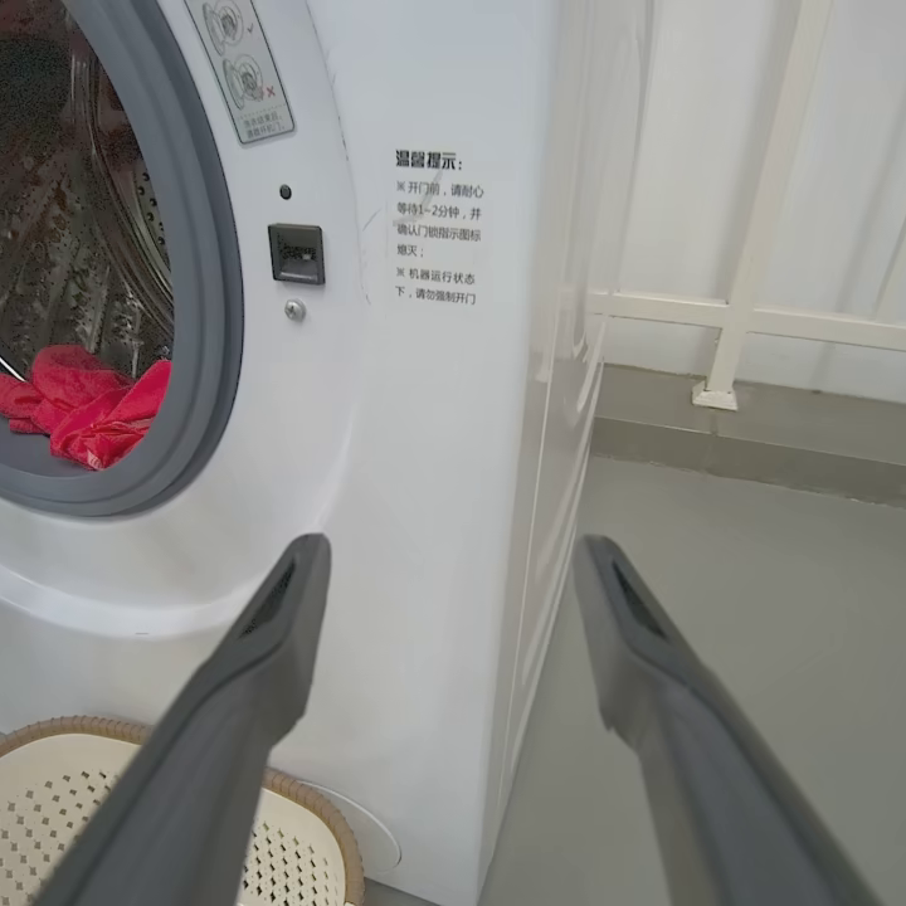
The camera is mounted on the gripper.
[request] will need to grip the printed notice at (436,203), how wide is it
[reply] 0.031 m.
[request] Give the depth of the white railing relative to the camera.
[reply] 0.976 m.
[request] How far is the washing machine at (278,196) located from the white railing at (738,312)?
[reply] 0.944 m.
